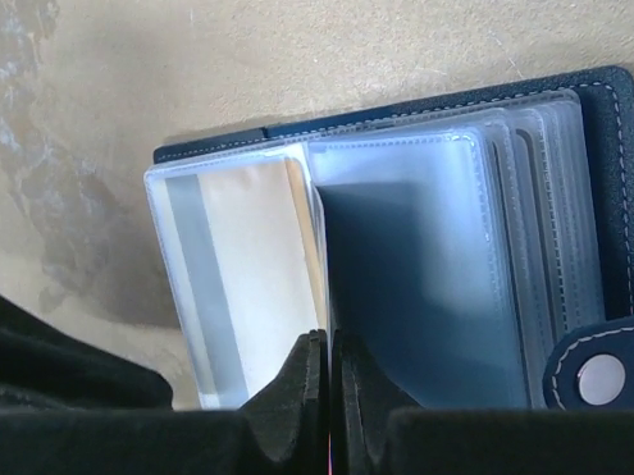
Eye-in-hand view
distance from camera to the spot at (100,274)?
A: 0.895 m
B: 0.486 m
C: 0.143 m
D: 0.264 m
=> D: 0.264 m
Is the spot at (334,316) or is the spot at (493,132) the farther one from the camera?
A: the spot at (334,316)
B: the spot at (493,132)
=> A: the spot at (334,316)
Work out how far the spot at (493,132) is from the spot at (245,193).
A: 0.184 m
B: 0.045 m
C: 0.023 m
D: 0.091 m
=> D: 0.091 m
Kindly provide the distance between the spot at (334,316) and the spot at (562,225).
A: 0.035 m
B: 0.065 m
=> B: 0.065 m
